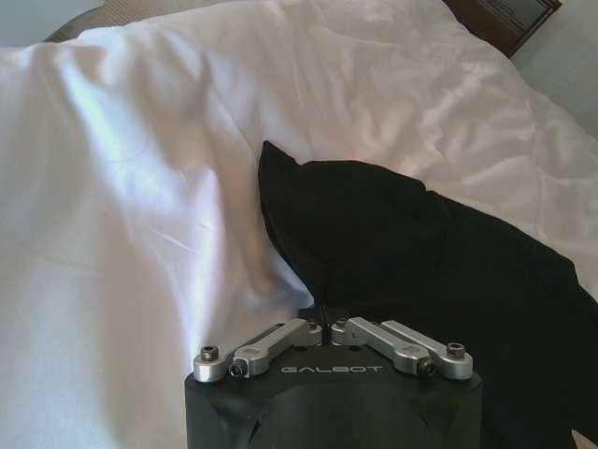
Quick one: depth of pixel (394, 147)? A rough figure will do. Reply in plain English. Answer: It's 0.41m away.
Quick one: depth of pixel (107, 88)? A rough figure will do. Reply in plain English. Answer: It's 0.21m away.
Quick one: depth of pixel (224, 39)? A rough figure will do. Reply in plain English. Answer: It's 0.29m away.
